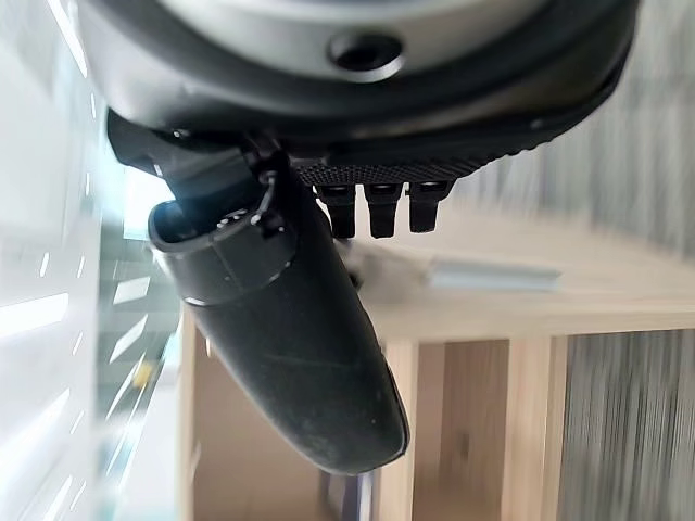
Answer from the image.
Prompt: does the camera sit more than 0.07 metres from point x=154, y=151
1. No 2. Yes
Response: 1

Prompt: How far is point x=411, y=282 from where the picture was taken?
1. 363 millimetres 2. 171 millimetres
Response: 2

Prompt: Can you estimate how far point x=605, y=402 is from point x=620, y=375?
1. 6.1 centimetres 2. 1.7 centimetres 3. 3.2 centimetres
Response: 1

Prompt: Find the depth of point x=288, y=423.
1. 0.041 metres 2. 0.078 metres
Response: 2

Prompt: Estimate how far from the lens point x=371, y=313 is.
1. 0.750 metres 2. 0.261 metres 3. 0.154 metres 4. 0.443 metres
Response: 3

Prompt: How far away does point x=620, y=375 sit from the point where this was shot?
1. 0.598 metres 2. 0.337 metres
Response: 1

